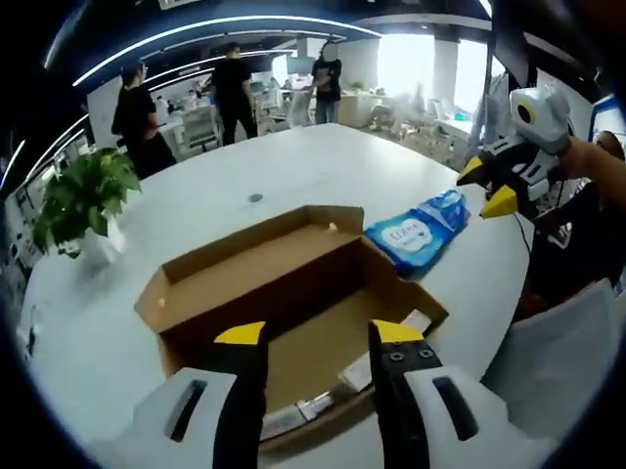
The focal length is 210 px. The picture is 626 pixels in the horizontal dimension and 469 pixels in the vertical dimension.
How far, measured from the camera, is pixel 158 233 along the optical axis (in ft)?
1.352

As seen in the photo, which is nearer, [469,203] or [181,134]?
[469,203]

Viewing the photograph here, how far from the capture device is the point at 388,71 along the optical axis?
12.152 ft

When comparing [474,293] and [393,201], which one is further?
[393,201]

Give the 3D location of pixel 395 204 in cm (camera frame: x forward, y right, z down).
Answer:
(47.8, 18.4, -6.9)

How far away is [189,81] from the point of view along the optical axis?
358.3 cm

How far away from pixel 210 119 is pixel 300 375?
312.2cm

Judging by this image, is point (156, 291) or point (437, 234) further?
point (437, 234)

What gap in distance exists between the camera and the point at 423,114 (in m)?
2.917

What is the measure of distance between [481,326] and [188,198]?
0.766 m

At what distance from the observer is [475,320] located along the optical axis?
0.245 meters

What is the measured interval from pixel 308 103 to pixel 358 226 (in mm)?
2526

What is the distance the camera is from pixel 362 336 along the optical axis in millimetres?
250

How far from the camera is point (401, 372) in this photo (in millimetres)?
66

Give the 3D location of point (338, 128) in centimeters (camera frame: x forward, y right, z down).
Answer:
(102.6, 10.1, -57.1)

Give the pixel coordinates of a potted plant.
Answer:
(83, 200)

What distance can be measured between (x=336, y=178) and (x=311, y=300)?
15.55 inches

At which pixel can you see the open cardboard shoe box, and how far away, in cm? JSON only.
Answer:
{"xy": [293, 293], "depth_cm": 24.8}

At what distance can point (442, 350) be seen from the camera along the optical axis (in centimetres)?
22.2
